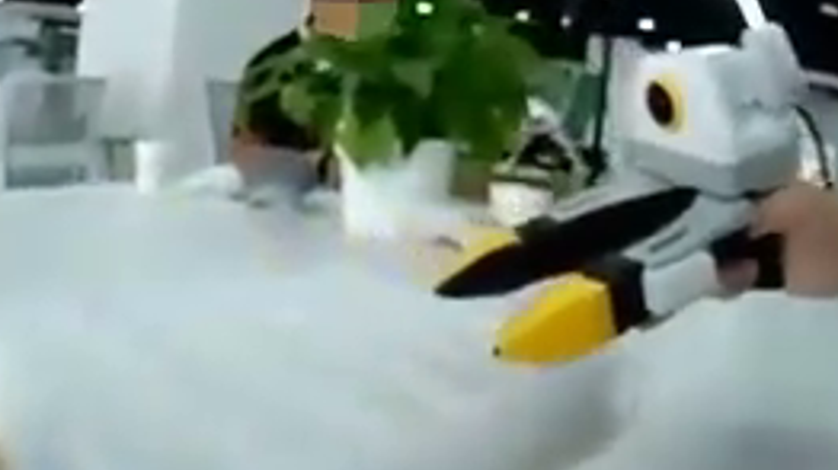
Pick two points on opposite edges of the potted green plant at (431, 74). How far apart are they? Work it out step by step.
Physical size: about 27.0 cm
Opposite edges: (331, 150), (505, 19)
Size in the image = sqrt((505 - 331)^2 + (150 - 19)^2) = 218 px
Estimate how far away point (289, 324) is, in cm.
38.5
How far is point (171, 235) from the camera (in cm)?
73.2
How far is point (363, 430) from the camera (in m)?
0.264
